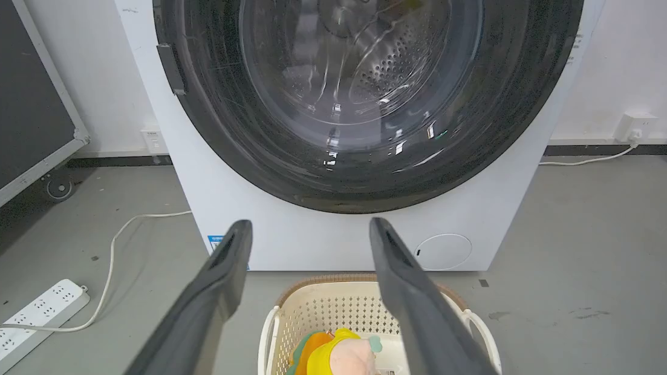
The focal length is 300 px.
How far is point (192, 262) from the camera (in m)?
0.755
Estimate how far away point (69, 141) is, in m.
1.001
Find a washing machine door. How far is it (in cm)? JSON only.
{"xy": [366, 79], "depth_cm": 44.8}
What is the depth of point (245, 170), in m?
0.460
